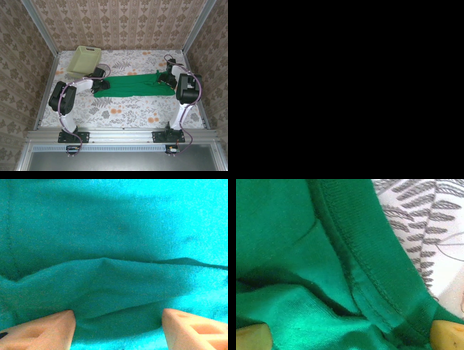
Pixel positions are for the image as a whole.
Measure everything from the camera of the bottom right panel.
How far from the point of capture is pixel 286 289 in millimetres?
75

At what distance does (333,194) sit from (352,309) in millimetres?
49

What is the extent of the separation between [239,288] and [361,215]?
5.7 centimetres

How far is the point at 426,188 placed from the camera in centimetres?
7.2

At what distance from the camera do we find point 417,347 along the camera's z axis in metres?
0.09

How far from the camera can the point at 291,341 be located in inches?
3.39

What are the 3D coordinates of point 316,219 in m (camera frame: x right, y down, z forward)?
(-0.013, -0.018, 0.073)

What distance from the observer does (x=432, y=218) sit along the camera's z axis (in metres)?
0.08

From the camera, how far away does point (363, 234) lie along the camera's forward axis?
0.07 meters

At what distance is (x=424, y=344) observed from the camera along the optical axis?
0.301 ft

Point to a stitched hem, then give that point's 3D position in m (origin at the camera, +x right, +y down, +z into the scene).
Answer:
(384, 283), at (0.014, 0.008, 0.078)

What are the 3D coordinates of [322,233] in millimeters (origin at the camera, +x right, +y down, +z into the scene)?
(-11, -12, 74)

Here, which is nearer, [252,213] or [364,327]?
[252,213]

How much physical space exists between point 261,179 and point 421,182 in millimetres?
59

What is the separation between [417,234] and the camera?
7.9 cm
